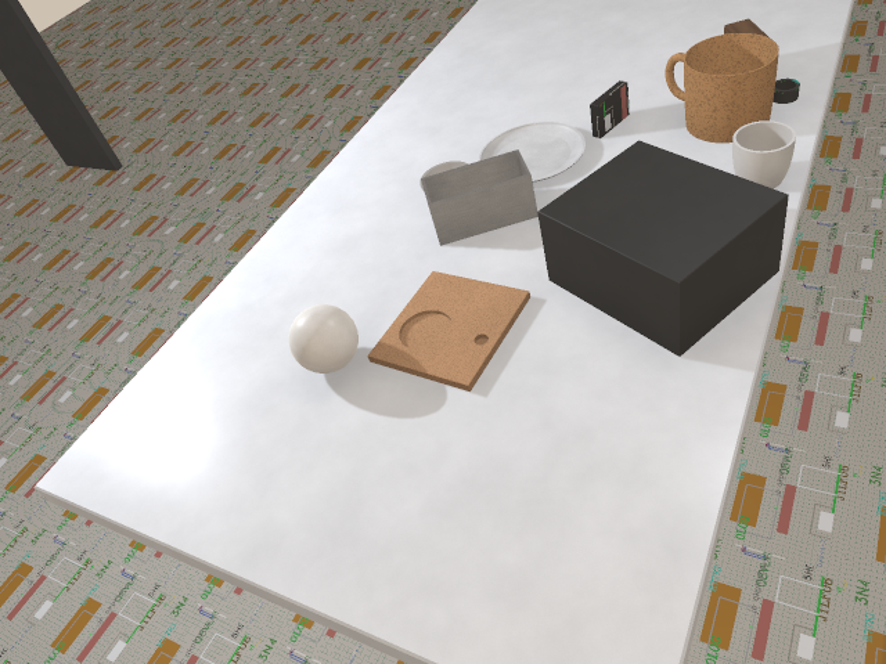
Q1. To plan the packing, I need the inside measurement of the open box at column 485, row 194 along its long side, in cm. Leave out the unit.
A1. 10.8

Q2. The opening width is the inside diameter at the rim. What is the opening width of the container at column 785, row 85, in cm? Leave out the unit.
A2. 2.3

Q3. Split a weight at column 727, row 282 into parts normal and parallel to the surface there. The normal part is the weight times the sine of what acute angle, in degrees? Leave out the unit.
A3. 0

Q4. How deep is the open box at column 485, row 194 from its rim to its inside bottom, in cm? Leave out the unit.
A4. 5.3

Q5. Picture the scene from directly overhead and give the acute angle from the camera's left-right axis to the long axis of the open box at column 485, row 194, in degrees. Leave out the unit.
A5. 10

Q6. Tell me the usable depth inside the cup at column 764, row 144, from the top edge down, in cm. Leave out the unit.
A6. 4.9

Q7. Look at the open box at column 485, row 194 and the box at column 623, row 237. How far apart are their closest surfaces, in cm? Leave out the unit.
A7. 8.6

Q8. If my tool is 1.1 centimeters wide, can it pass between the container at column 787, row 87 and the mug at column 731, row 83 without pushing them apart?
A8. yes

